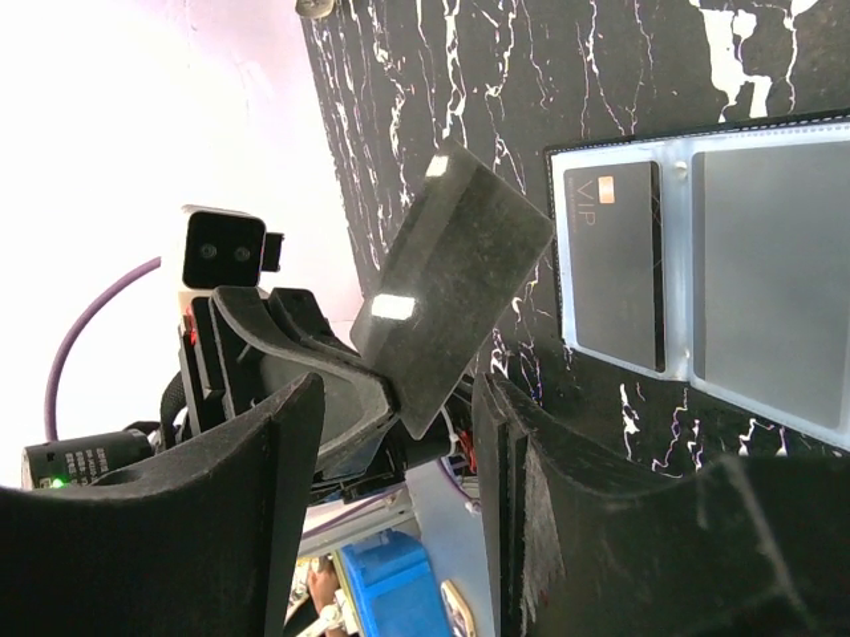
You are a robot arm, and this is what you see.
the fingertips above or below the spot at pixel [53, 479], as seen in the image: above
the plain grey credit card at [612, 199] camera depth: 21.4 cm
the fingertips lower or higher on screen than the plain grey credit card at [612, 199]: lower
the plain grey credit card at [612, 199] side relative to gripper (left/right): right
